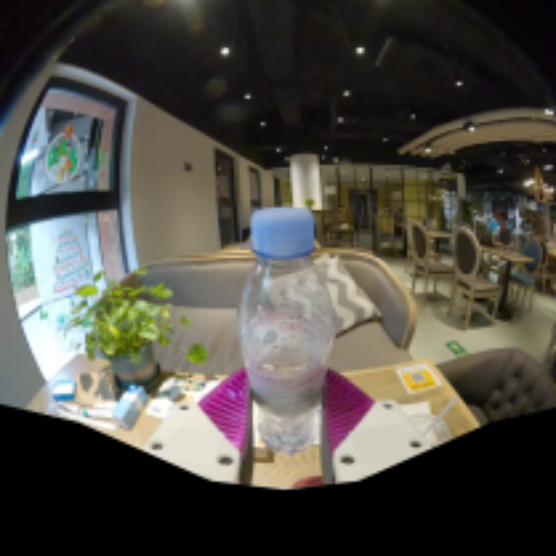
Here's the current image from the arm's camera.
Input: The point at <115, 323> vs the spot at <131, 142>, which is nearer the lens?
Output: The point at <115, 323>.
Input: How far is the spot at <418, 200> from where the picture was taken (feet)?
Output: Approximately 17 feet.
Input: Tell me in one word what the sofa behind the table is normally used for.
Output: Sitting
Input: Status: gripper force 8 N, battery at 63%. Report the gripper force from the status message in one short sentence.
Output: The gripper force is 8 N.
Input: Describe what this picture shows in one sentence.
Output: A gripper with purple pads holds a clear plastic bottle over a wooden table in a café-like room with a sofa, a potted plant by the window, and more tables and chairs in the background.
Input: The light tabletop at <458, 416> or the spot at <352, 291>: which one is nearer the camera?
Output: The light tabletop at <458, 416>.
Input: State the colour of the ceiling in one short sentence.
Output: The ceiling is black.
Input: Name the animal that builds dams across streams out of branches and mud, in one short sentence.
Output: The beaver builds dams out of branches and mud.
